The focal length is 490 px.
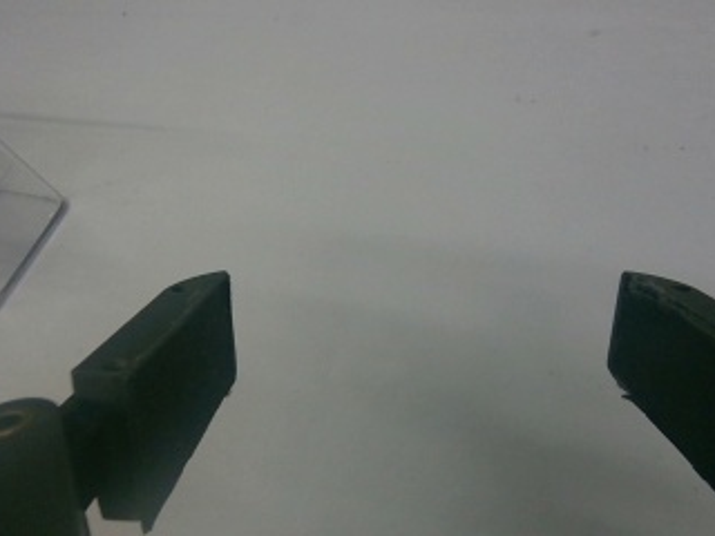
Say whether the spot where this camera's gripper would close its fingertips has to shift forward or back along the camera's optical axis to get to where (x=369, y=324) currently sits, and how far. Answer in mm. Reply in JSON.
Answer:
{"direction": "forward", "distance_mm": 46}

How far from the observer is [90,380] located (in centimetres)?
6.3

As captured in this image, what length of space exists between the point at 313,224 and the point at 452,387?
7.9cm

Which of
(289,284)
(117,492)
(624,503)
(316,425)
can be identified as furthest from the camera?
(289,284)

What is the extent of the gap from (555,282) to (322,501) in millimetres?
96

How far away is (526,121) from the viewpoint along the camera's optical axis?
7.43 inches

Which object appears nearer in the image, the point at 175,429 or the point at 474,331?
the point at 175,429

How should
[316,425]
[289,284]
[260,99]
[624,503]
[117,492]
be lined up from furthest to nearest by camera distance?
[260,99] → [289,284] → [316,425] → [624,503] → [117,492]

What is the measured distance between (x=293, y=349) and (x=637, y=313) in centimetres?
10.4

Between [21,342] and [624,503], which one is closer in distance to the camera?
[624,503]

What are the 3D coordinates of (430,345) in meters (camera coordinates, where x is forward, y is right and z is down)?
(0.151, 0.023, 0.024)

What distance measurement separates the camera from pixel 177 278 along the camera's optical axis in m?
0.18

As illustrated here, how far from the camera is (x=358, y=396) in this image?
147mm

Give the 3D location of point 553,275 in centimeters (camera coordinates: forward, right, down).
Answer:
(15.4, 6.3, 0.3)

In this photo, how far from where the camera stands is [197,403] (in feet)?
0.27

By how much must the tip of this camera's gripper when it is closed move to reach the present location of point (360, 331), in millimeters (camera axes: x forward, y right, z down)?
(46, -12, 14)

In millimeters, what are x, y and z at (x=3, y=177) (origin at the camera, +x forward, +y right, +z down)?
(234, -167, -43)

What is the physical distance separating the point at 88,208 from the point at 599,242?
203 mm

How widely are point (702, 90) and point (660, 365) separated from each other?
153mm

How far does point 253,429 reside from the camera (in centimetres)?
14.8

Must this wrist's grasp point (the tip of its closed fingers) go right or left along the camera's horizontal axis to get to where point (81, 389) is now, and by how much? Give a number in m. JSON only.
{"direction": "left", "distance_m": 0.049}

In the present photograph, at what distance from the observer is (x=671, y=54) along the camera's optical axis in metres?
0.19

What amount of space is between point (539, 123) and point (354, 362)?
118mm

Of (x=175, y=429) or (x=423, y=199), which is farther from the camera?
(x=423, y=199)

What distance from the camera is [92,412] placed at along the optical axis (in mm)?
64

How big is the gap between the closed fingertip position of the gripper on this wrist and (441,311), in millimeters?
47

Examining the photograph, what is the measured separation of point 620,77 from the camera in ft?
0.63
